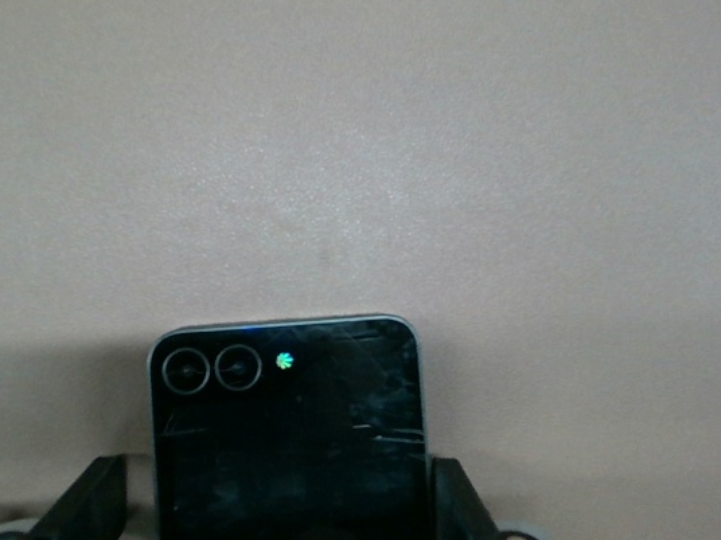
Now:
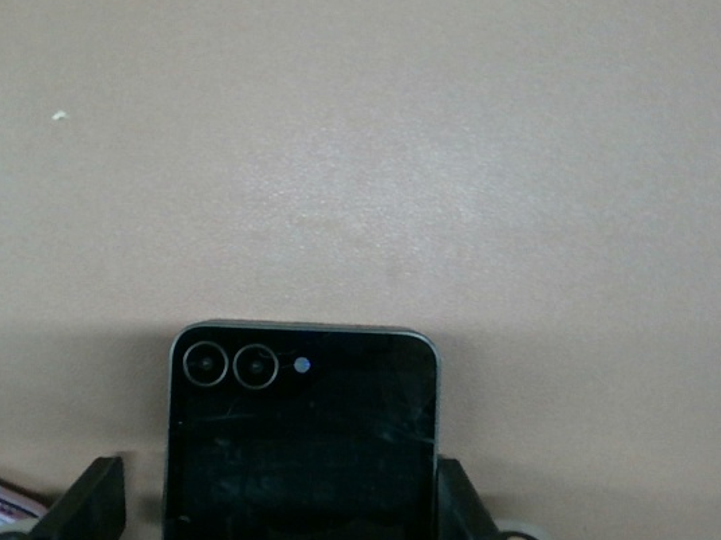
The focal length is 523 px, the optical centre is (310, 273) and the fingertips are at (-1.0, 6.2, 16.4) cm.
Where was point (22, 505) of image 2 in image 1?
out of view
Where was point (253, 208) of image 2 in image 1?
[181, 195]
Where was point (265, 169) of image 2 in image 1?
[193, 155]
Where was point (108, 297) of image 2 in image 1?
[29, 291]
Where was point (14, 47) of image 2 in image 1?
out of view
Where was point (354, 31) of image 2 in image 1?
[278, 18]
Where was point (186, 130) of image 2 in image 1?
[108, 117]
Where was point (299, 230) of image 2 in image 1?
[229, 216]
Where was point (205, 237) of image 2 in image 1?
[132, 225]
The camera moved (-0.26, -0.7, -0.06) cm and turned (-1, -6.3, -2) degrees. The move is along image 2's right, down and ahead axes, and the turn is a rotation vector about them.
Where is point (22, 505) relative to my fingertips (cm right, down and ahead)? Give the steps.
In image 1: out of view, so can't triangulate
Depth by eye ≈ 14.7 cm
Right of the camera = (x − centre x) × depth ÷ focal length = (22 − 310) × 14.7 ÷ 523 = -8.1 cm
Down from the camera = (y − centre y) × depth ÷ focal length = (505 − 273) × 14.7 ÷ 523 = 6.5 cm
Offset = (right, down, depth) − fingertips = (-8.1, 6.5, 14.7) − (-1.0, 6.2, 16.4) = (-7.1, 0.3, -1.7) cm
Between the fingers? no
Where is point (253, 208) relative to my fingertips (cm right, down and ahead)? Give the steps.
In image 1: (181, 195)
Lens distortion: small
Without the rotation = (181, 195) rotated by (1, 6.3, 2) degrees = (243, 184)
Parallax in y = 184 − 208 = -24 px
Pixels from centre = 184 − 273 = -89 px
Depth = (focal length × move down − pixels from centre × move ahead) ÷ parallax = (523 × (-0.7) − (-89) × (-0.06)) ÷ (-24) = (-366.1 − 5.34) ÷ (-24) = -371.44 ÷ (-24) = 15.5 cm
Right of the camera = (x − centre x) × depth ÷ focal length = (253 − 310) × 15.5 ÷ 523 = -1.7 cm
Down from the camera = (y − centre y) × depth ÷ focal length = (208 − 273) × 15.5 ÷ 523 = -1.9 cm
Offset = (right, down, depth) − fingertips = (-1.7, -1.9, 15.5) − (-1.0, 6.2, 16.4) = (-0.7, -8.1, -0.9) cm
Between the fingers? no
